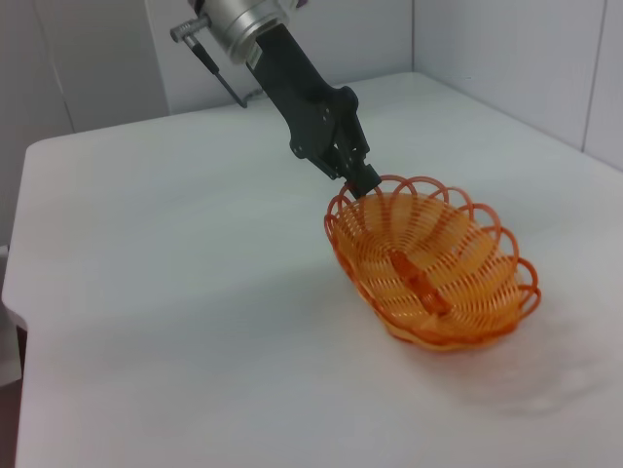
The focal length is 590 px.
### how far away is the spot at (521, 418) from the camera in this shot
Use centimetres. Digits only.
34.8

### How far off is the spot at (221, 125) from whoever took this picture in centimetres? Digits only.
83.8

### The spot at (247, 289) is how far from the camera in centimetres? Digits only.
48.6

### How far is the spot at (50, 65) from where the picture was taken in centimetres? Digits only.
104.7

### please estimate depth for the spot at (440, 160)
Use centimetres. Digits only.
67.0

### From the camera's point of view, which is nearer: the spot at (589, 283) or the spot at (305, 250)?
spot at (589, 283)

